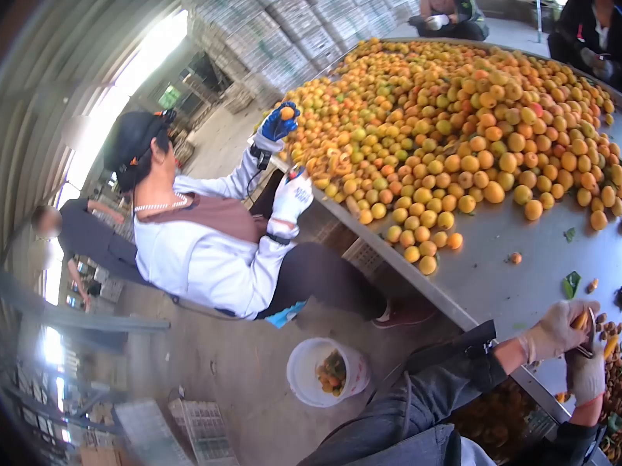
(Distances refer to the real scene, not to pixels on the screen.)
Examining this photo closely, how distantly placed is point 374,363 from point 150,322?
2117 millimetres

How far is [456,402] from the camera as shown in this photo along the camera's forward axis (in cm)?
23.5

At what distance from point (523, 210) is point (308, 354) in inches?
32.38

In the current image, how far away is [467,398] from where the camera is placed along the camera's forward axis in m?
0.232

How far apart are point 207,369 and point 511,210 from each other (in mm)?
1841

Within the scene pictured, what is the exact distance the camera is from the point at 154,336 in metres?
1.805

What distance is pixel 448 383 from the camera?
0.246m

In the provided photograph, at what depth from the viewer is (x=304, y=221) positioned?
3.863ft

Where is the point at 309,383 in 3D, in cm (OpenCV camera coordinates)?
(-1.7, 57.8, 78.7)

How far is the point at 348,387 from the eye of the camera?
24.98 inches

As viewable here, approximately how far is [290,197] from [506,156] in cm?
55.6

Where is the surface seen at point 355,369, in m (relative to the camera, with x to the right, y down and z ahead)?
(0.135, 0.446, 0.676)

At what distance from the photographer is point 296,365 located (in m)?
0.783

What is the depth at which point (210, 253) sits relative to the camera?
52.2 cm

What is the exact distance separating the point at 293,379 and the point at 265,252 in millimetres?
513

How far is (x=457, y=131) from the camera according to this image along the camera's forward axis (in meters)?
0.534

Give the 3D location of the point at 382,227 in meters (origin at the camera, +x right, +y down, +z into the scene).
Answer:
(0.181, -0.015, 0.592)
